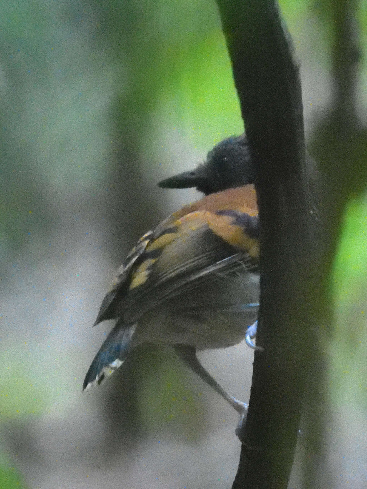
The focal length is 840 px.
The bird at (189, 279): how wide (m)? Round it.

0.04 m

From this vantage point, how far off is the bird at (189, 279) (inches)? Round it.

10 in

